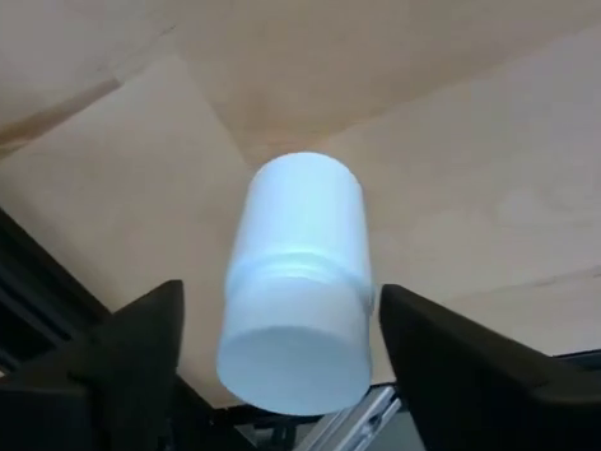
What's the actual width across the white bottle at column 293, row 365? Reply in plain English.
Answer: Side to side, the width of the white bottle at column 293, row 365 is about 4.0 cm.
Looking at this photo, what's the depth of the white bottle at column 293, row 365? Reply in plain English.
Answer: The distance between the lens and the white bottle at column 293, row 365 is 10.4 cm.
